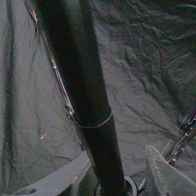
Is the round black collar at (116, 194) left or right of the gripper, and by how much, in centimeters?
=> 0.1 cm to the left
